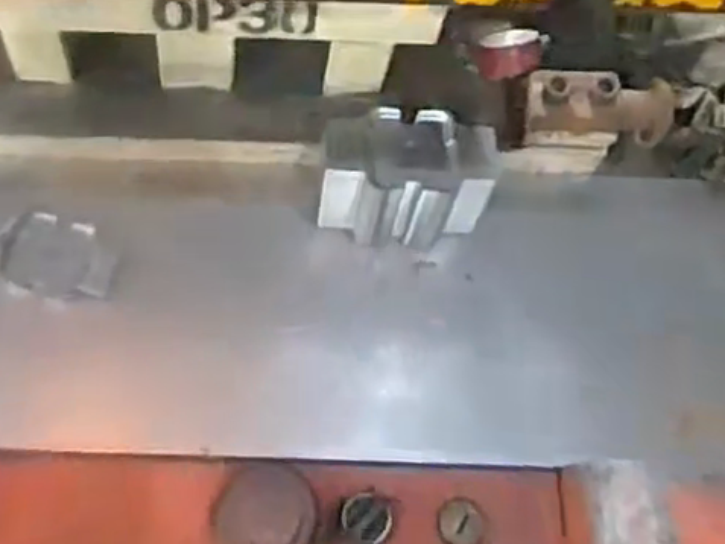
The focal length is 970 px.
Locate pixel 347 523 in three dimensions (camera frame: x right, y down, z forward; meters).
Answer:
(-0.011, 0.148, 0.582)

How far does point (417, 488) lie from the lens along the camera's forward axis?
24.00 inches

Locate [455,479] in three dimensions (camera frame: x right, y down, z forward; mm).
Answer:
(55, 128, 620)

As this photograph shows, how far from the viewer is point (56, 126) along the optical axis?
0.64m

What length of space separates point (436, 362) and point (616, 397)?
0.376 feet

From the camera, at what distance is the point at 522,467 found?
0.62 m

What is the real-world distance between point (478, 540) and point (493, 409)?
9.0cm

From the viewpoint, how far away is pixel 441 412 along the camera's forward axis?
2.129 ft

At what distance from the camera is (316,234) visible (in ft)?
2.10

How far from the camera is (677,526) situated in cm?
58.8

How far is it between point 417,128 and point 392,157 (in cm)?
2.7

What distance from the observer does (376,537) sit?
22.95 inches

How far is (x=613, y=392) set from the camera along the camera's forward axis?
2.149ft

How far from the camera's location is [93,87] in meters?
0.64

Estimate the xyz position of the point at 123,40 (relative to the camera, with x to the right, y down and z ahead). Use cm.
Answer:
(-15.9, -15.4, 62.7)

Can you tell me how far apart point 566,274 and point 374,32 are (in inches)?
8.17

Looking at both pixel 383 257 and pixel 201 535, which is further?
pixel 383 257

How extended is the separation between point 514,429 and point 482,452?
2.6 centimetres

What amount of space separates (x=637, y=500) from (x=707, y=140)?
249 millimetres

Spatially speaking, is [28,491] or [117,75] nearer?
[28,491]

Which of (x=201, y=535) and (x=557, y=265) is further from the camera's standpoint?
(x=557, y=265)
